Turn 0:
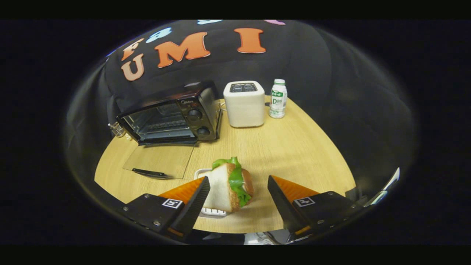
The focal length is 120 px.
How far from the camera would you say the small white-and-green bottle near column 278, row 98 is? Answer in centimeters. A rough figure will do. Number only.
37
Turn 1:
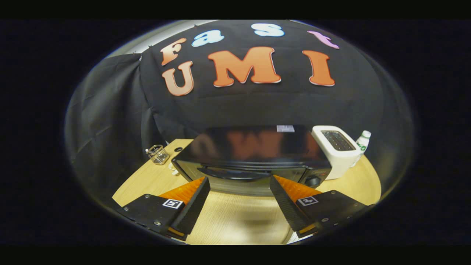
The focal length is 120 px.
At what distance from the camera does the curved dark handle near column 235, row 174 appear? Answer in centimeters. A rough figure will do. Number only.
23
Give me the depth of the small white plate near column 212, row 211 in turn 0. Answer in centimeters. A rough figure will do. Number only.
22
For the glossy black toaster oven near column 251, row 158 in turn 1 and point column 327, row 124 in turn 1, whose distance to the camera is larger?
point column 327, row 124 in turn 1
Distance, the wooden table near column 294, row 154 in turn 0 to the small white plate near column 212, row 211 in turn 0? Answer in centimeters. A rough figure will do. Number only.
27
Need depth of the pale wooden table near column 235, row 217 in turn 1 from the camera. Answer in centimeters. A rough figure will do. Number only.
27
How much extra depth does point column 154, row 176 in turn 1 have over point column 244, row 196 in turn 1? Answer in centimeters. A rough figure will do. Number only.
13
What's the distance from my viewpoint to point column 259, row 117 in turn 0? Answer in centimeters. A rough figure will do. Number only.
37
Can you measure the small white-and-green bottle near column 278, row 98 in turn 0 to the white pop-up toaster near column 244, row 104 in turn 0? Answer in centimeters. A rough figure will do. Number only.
13
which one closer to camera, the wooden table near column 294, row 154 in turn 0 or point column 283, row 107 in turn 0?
wooden table near column 294, row 154 in turn 0
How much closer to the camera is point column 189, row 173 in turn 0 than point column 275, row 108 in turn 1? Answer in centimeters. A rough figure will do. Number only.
34
